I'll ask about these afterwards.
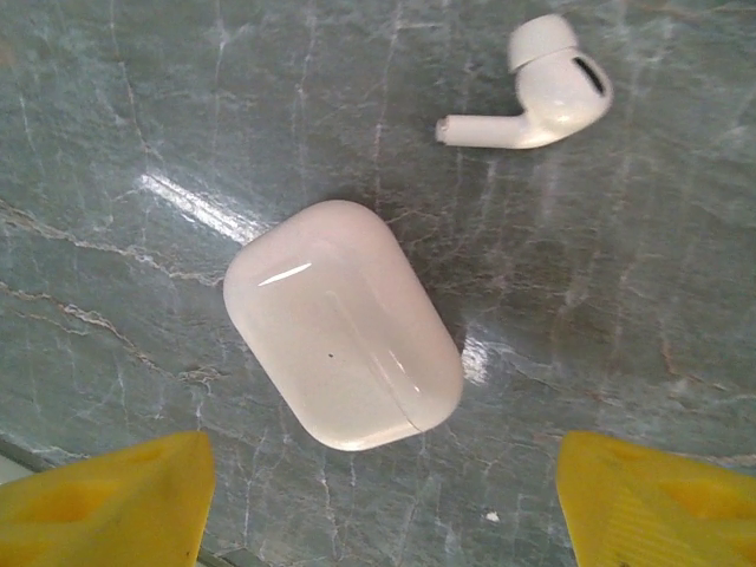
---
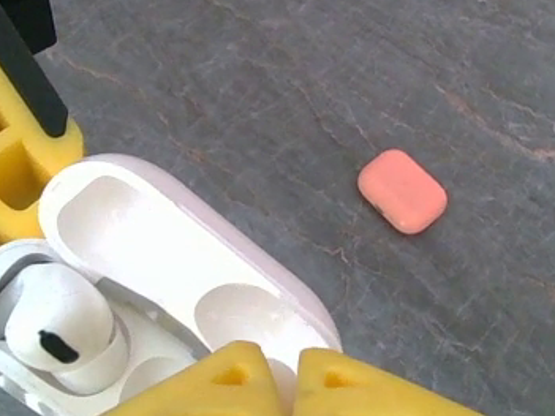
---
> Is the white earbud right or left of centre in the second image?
left
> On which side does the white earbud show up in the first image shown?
right
